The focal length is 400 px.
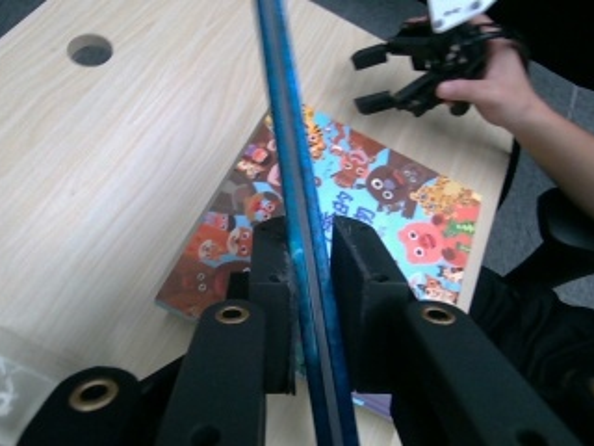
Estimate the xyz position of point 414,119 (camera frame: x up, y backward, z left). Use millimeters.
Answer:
(133, -530, -152)

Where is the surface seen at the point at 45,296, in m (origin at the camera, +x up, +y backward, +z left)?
(-0.066, -0.347, 0.225)

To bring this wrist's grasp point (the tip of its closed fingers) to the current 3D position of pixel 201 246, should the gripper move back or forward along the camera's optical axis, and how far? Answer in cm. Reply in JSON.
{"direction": "forward", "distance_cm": 25.1}

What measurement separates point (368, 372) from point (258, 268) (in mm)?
30

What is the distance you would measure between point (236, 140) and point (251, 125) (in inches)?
1.11

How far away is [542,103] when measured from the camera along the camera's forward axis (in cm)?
44.8

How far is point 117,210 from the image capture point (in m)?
0.391

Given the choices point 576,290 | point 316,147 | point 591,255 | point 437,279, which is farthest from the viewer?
point 576,290

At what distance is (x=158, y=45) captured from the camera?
0.478 m

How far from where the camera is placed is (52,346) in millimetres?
334

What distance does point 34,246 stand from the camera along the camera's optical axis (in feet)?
1.180

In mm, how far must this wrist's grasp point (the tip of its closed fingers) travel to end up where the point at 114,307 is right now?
305

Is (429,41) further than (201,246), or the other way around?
(429,41)

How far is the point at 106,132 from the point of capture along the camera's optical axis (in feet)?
1.376

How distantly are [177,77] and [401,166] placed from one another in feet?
0.917

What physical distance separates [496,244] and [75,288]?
1.254 meters

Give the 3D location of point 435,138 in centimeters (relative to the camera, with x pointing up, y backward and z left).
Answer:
(10.8, -52.6, -17.6)

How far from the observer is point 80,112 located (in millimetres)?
420

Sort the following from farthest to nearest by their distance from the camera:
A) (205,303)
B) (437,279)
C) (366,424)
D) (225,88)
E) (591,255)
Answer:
(591,255) > (225,88) > (437,279) > (366,424) > (205,303)

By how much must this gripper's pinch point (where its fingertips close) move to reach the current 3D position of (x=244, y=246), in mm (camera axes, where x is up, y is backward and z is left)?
(-14, -261, 53)

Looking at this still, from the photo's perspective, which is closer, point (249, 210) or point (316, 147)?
point (249, 210)

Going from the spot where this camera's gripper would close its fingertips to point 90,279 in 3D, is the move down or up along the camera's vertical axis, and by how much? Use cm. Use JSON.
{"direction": "down", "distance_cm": 4.5}

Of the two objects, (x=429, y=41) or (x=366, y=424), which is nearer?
(x=366, y=424)

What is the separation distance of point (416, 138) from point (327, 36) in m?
0.186

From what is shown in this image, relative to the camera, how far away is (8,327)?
331 mm

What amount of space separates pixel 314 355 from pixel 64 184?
38.9 centimetres

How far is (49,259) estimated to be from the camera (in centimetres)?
35.9
